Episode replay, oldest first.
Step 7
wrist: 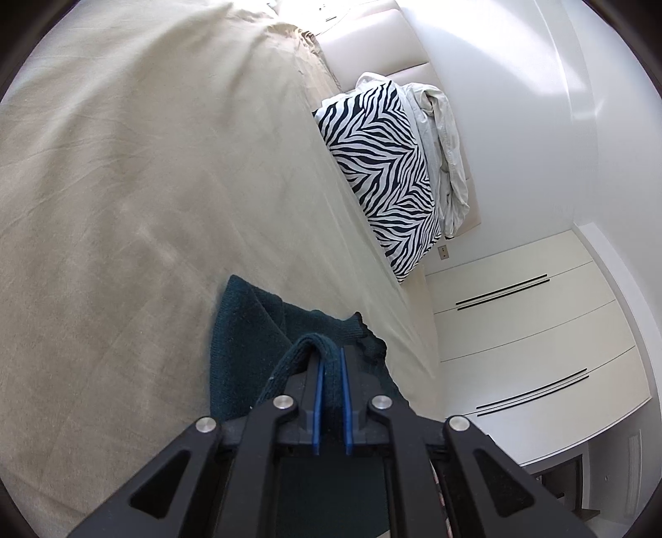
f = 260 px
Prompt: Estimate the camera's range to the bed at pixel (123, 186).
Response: Approximately 10.0 cm

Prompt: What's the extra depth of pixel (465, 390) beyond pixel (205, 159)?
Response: Approximately 150.2 cm

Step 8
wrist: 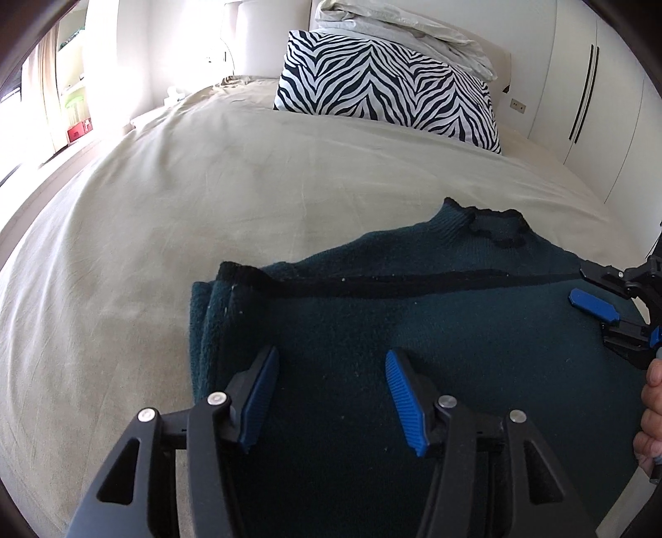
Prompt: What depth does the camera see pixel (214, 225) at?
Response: Approximately 17.7 cm

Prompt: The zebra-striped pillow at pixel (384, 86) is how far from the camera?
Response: Approximately 44.6 cm

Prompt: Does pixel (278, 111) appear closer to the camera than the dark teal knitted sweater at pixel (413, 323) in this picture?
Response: No

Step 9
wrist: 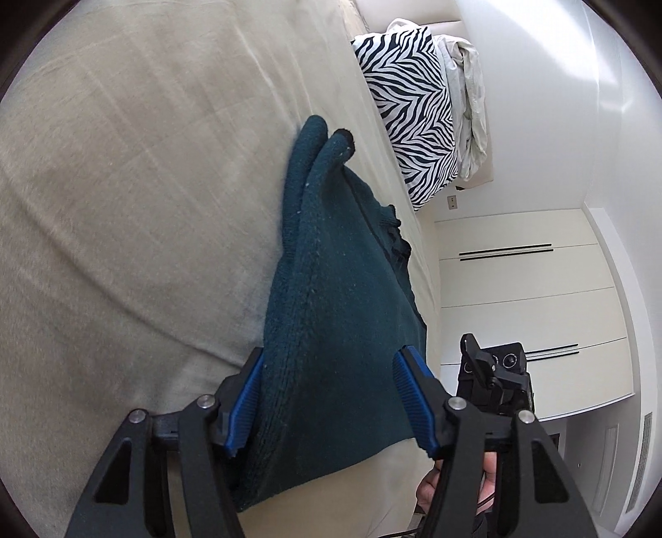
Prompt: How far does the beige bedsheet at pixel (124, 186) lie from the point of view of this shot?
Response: Approximately 5.4 cm

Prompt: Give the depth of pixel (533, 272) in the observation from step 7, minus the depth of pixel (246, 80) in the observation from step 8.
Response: 82.8 cm

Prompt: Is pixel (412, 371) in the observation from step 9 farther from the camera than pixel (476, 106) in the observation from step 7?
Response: No

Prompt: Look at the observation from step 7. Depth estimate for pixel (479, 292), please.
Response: Approximately 212.1 cm

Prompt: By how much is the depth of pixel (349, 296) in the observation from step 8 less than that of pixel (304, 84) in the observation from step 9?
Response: 3.2 cm

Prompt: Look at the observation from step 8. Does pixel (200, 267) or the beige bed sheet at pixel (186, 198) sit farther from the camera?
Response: The beige bed sheet at pixel (186, 198)

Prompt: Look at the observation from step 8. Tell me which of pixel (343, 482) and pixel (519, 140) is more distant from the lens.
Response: Pixel (519, 140)

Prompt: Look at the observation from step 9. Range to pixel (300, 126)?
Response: Approximately 15.7 cm

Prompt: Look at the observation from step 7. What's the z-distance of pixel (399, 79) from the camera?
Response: Approximately 110.3 cm

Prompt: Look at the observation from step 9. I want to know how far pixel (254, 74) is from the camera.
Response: Approximately 10.7 cm

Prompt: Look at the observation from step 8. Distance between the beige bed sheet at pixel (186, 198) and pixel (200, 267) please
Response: Approximately 9.9 cm

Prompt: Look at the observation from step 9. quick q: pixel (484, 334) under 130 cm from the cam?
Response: No

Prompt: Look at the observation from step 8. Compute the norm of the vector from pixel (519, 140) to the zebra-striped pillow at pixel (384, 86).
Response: Approximately 78.5 cm

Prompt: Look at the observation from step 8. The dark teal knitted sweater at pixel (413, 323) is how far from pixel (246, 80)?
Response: Approximately 159.8 cm

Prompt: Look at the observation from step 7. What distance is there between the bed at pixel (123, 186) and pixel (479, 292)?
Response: Approximately 253.8 cm

